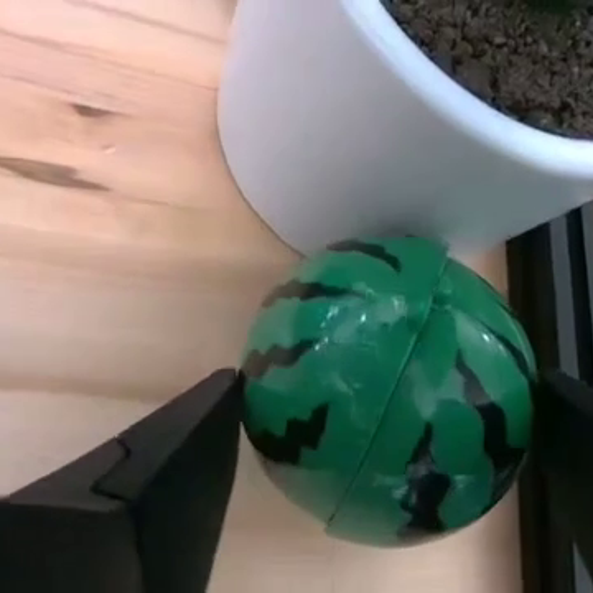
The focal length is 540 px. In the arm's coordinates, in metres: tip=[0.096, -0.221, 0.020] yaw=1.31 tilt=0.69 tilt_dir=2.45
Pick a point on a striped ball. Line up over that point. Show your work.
Striped ball: pixel (386, 392)
Where the gripper would land: (400, 392)
Error right in the picture: about -0.011 m
Error up in the picture: about -0.003 m
Picture right, in the arm's axes = (cos(yaw), sin(yaw)) = (cos(1.31), sin(1.31)) = (0.258, 0.966)
Picture up, in the arm's axes = (-sin(yaw), cos(yaw)) = (-0.966, 0.258)
Move = error right * picture right + error up * picture up = -0.011 * (0.258, 0.966) + (-0.003) * (-0.966, 0.258) = (0.000, -0.011) m
Goal = tip + move = (0.096, -0.221) + (0.000, -0.011) = (0.096, -0.232) m
Length of the move = sqrt(0.000^2 + (-0.011)^2) = 0.011 m
Lined up to begin with (within 0.02 m)? 0.011 < 0.02, so yes
